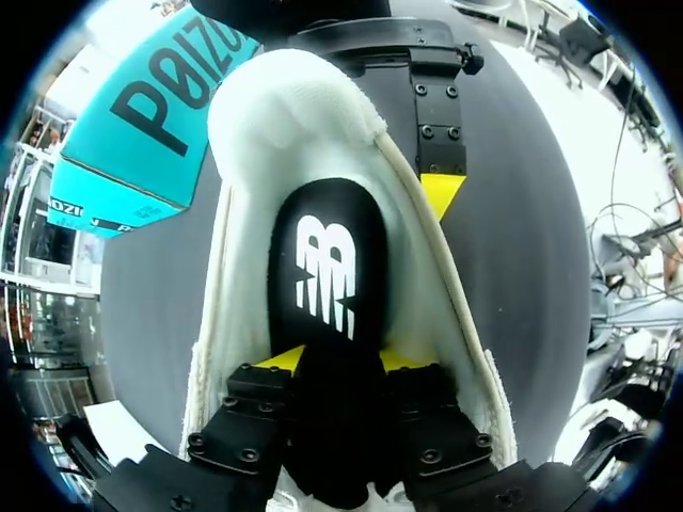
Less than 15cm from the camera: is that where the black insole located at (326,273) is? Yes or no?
Yes.
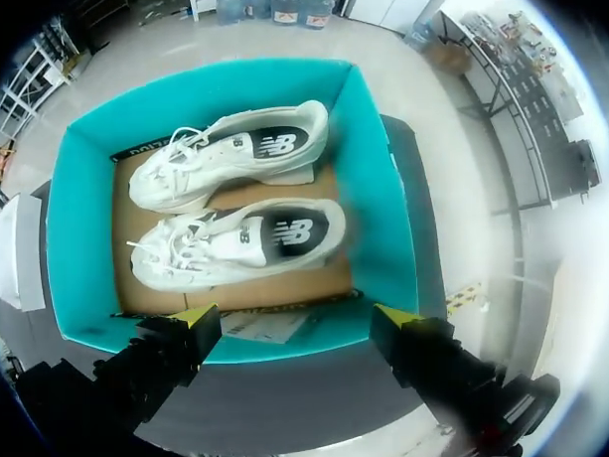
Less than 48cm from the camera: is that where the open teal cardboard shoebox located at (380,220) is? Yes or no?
Yes.
